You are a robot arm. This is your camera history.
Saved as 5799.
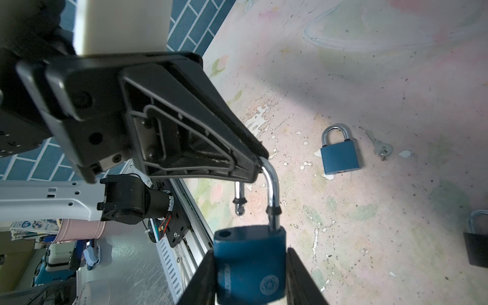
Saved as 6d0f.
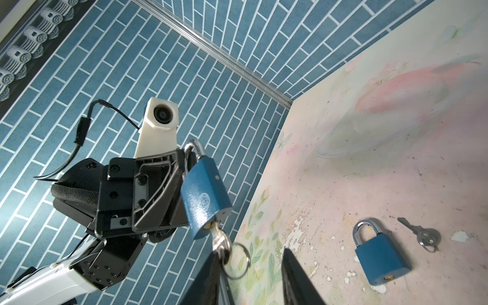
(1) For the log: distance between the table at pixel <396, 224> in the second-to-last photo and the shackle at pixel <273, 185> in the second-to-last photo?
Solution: Roughly 220 millimeters
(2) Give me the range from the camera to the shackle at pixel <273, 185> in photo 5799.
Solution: Roughly 83 millimeters
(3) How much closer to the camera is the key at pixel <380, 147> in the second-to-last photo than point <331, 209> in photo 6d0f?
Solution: 80 millimeters
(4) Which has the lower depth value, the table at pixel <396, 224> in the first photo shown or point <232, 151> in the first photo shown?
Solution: Point <232, 151> in the first photo shown
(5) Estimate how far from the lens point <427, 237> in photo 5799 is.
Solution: Roughly 193 millimeters
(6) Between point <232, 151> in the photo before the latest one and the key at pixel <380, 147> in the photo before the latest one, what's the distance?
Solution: Roughly 241 millimeters
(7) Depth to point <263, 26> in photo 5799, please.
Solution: Roughly 427 millimeters
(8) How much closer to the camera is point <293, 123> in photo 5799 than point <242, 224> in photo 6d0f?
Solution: 339 millimeters
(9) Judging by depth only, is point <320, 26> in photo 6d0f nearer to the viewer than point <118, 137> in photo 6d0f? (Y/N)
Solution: Y
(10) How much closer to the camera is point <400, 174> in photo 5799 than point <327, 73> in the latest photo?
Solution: 374 millimeters
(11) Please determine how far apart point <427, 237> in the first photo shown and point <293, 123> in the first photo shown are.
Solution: Roughly 224 millimeters
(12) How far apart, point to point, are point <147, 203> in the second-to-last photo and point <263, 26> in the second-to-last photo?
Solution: Roughly 483 millimeters
